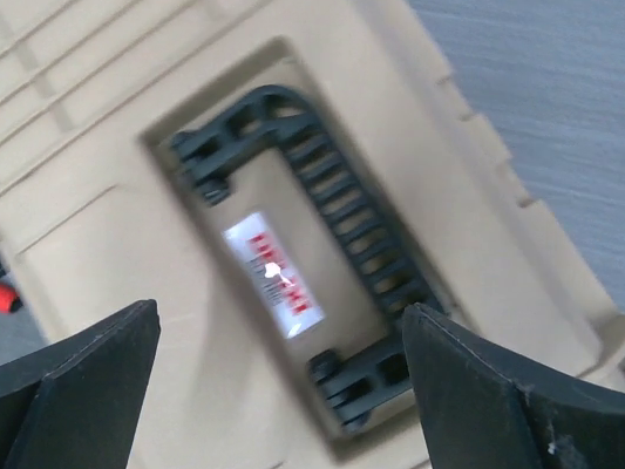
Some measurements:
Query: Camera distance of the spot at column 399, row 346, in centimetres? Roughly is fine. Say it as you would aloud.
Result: Nineteen centimetres.
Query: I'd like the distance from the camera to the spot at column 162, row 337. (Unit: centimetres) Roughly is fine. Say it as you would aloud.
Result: Twenty centimetres.
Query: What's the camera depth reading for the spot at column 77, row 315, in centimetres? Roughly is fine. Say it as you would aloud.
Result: Twenty-one centimetres.
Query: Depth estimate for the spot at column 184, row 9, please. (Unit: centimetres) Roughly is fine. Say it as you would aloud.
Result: Twenty-one centimetres.
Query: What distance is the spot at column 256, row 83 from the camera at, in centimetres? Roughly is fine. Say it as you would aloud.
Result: Twenty-one centimetres.
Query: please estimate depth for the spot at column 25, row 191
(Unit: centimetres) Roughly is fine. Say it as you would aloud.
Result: Twenty-one centimetres.
